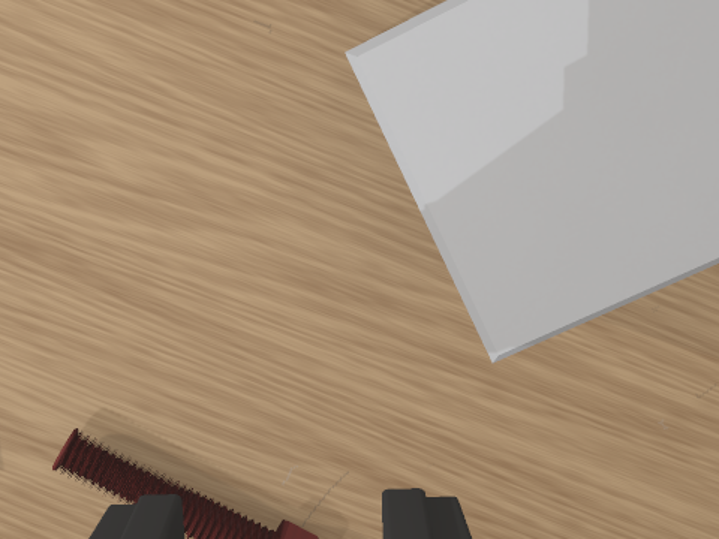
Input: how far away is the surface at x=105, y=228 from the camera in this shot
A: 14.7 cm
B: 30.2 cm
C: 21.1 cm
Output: C: 21.1 cm
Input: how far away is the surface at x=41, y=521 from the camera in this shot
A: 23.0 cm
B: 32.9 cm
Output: A: 23.0 cm
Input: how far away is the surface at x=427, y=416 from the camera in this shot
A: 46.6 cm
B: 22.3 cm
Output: B: 22.3 cm
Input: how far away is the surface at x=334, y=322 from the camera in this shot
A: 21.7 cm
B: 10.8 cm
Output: A: 21.7 cm
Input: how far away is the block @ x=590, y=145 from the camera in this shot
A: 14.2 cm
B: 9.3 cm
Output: A: 14.2 cm
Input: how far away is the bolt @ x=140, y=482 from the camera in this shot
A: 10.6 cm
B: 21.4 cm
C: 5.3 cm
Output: B: 21.4 cm
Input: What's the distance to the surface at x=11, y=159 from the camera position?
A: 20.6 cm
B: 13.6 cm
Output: A: 20.6 cm
